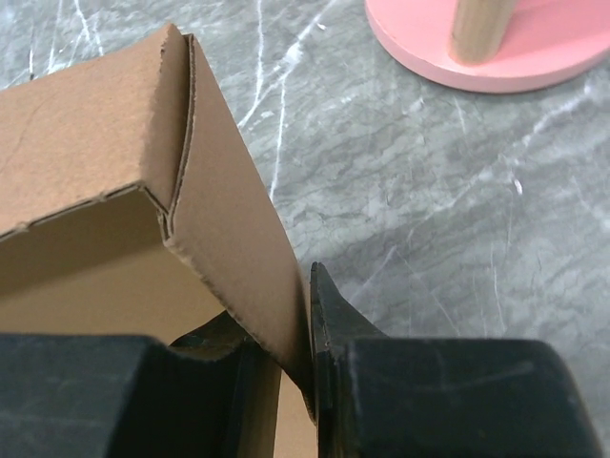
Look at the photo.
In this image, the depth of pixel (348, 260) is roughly 23.2 centimetres.
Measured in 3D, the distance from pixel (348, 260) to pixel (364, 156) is 7.0 centimetres.
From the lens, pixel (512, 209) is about 22.3 centimetres away.
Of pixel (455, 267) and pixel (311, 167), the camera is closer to pixel (455, 267).
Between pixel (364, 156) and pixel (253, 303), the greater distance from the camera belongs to pixel (364, 156).
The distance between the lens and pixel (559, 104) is 23.6 centimetres.
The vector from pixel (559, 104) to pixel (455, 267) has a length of 12.7 centimetres.
